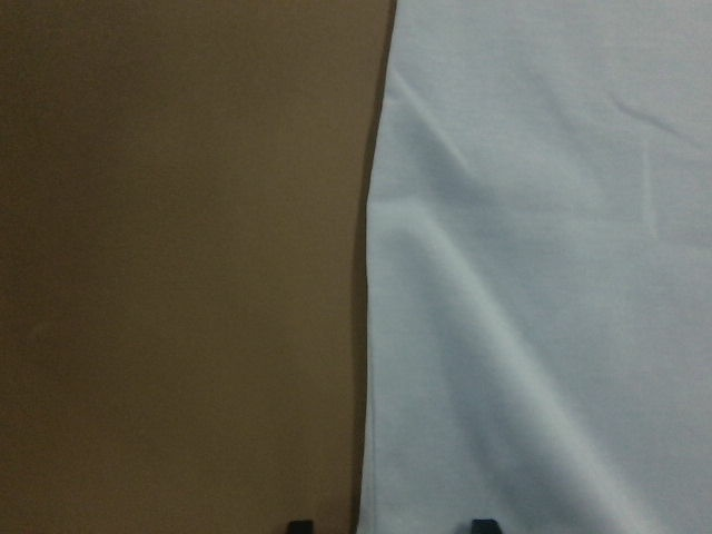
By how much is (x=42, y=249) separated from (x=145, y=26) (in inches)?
3.01

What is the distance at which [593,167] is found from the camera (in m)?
0.16

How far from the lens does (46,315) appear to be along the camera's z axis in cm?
15.9

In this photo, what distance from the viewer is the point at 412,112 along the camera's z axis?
160 millimetres

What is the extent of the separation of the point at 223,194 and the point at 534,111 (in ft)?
0.33

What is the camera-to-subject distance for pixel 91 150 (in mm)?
160

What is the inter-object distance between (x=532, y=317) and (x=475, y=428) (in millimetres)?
37

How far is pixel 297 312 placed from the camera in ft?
0.52

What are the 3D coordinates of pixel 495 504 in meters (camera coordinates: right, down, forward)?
(0.041, 0.069, 0.153)

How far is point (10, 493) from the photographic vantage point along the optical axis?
157 mm

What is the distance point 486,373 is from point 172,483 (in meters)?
0.10

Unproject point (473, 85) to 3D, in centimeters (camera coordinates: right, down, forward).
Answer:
(3.6, -5.7, 16.0)

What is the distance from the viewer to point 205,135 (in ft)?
0.53

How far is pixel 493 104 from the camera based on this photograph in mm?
160

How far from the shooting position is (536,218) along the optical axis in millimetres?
158

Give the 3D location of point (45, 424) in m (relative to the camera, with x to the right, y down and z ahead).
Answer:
(-0.095, 0.047, 0.157)

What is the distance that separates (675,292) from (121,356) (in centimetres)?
16.9
